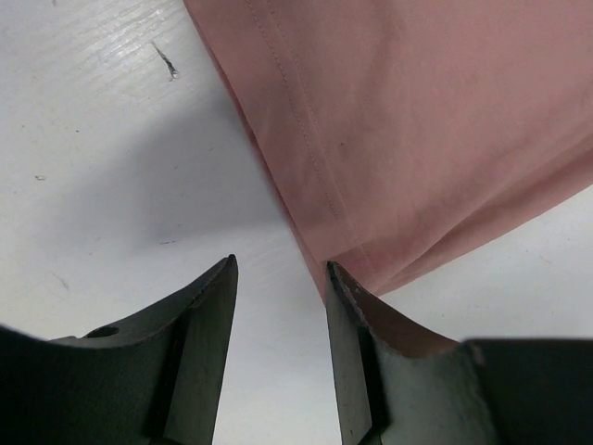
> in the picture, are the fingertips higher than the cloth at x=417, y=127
no
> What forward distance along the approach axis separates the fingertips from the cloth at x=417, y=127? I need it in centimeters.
6
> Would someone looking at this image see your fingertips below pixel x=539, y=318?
no
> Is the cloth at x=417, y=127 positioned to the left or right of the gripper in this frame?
right
